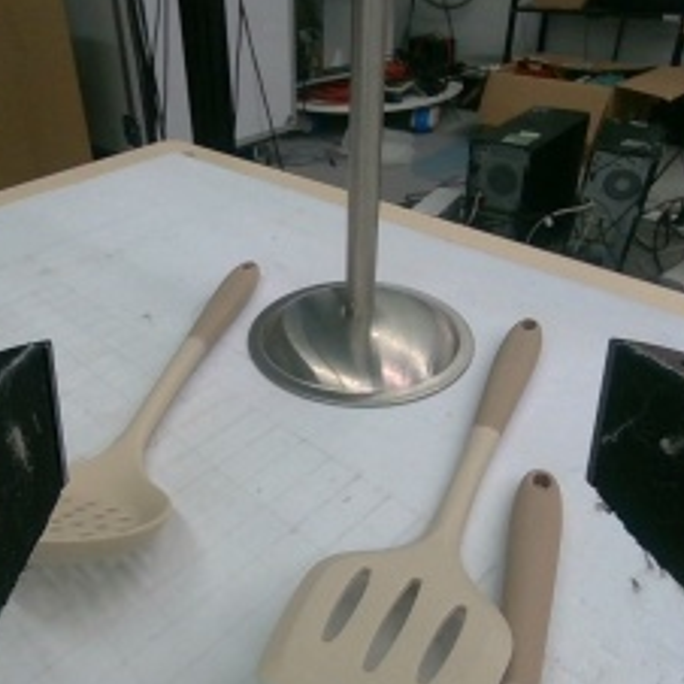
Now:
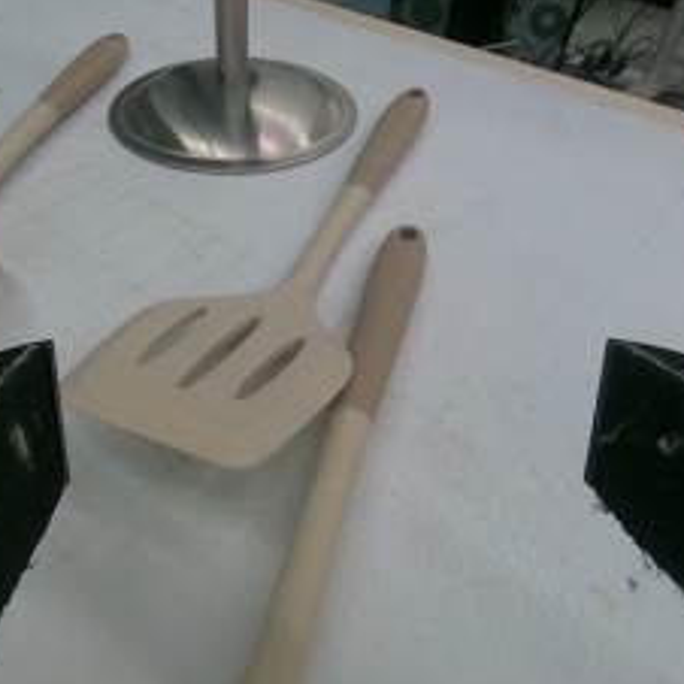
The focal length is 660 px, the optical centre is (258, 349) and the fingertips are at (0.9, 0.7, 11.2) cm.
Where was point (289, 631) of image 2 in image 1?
out of view
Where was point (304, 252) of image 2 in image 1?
[443, 497]
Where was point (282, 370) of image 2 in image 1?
[452, 648]
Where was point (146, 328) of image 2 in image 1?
[323, 595]
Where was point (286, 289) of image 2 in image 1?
[433, 539]
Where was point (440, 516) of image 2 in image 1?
out of view
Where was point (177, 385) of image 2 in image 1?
[363, 669]
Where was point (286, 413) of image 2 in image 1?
out of view
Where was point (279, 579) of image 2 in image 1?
out of view
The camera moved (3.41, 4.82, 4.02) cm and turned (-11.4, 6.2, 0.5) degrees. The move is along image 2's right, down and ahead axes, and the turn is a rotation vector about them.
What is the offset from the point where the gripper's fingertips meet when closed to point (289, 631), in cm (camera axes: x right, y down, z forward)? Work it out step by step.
Match in image 1: out of view, so can't triangulate
Depth by eye ~ 17.2 cm
Right of the camera = (x - centre x) * depth / focal length = (289 - 258) * 17.2 / 660 = 0.8 cm
Down from the camera = (y - centre y) * depth / focal length = (631 - 349) * 17.2 / 660 = 7.3 cm
From the fingertips = (right, down, depth) - fingertips = (0.8, 7.3, 17.2) - (0.9, 0.7, 11.2) = (-0.1, 6.6, 6.0) cm
Would the fingertips close on that exact spot? no
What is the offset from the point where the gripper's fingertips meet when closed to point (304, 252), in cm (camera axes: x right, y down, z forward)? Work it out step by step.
Match in image 1: (443, 497)
Lens distortion: small
Without the rotation = (443, 497) rotated by (11.4, -6.2, -0.5) degrees = (365, 360)
Shift in y = 360 - 252 = 108 px
Pixels from centre = 360 - 349 = 11 px
Depth = (focal length * move down - pixels from centre * move ahead) / shift = (660 * 4.82 - 11 * 4.02) / 108 = (3181.2 - 44.22) / 108 = 3136.98 / 108 = 29.0 cm
Right of the camera = (x - centre x) * depth / focal length = (304 - 258) * 29.0 / 660 = 2.0 cm
Down from the camera = (y - centre y) * depth / focal length = (252 - 349) * 29.0 / 660 = -4.3 cm
From the fingertips = (right, down, depth) - fingertips = (2.0, -4.3, 29.0) - (0.9, 0.7, 11.2) = (1.1, -5.0, 17.8) cm
Would the fingertips close on that exact spot? no
